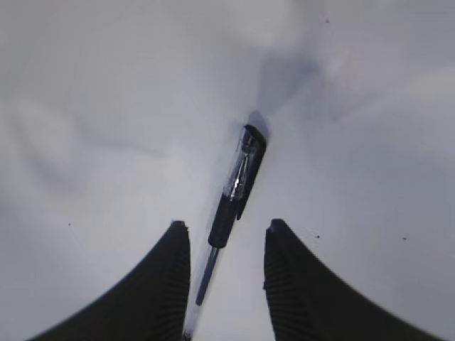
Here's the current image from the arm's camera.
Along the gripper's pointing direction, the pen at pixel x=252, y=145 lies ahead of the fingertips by 0.048 metres.
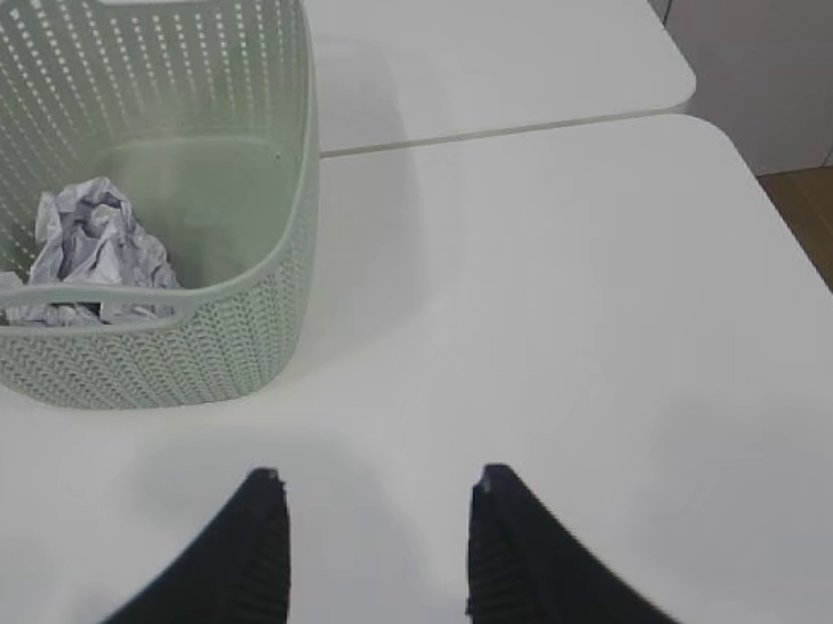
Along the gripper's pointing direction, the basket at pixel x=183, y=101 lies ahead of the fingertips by 0.333 metres.
